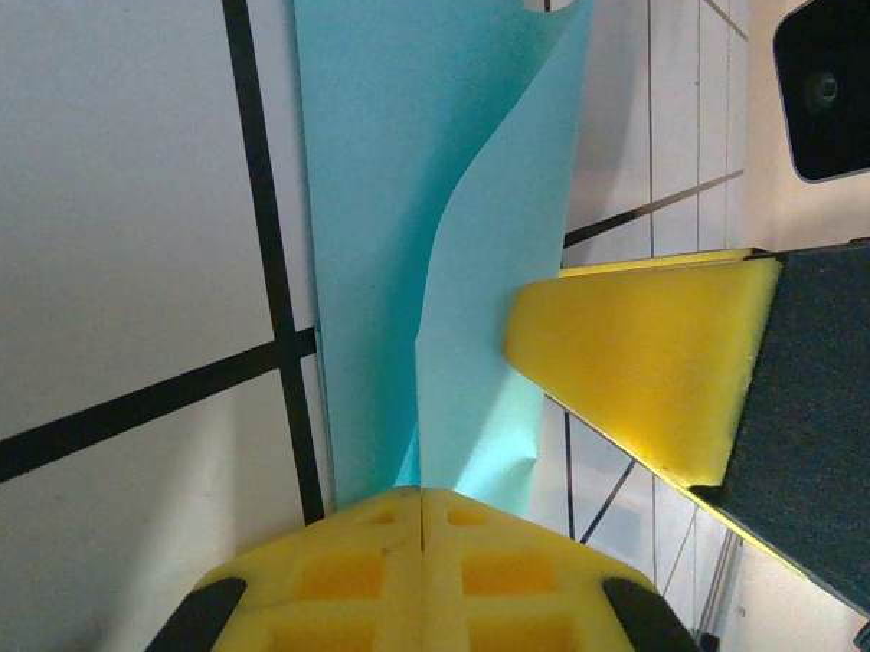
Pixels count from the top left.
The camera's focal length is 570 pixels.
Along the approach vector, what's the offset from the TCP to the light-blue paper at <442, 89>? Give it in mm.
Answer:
47 mm
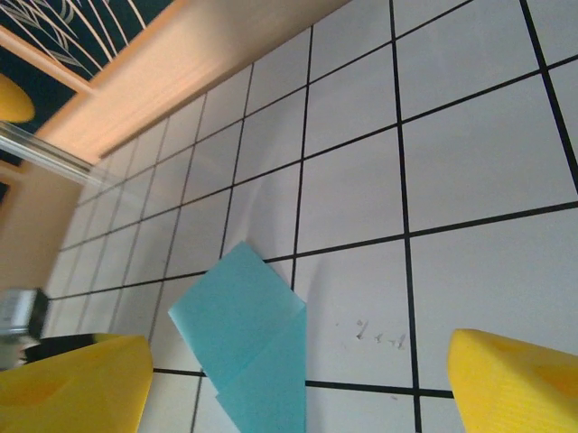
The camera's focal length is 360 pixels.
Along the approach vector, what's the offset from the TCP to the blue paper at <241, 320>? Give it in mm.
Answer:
171 mm
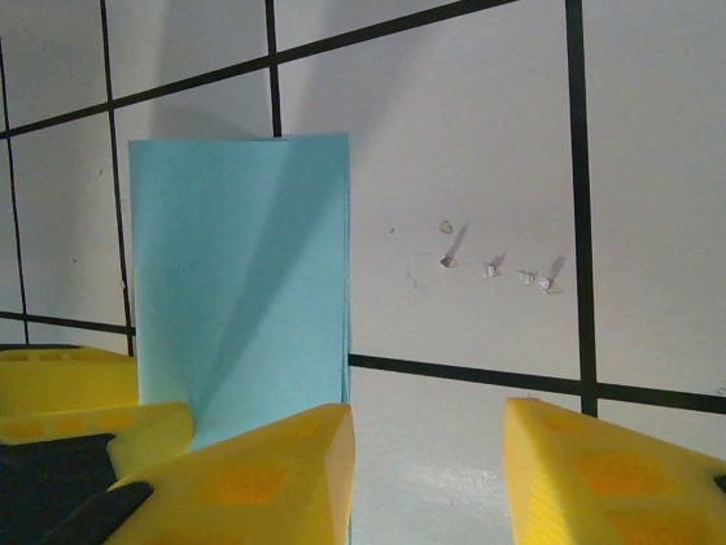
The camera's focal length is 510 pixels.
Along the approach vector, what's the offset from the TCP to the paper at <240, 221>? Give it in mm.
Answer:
101 mm
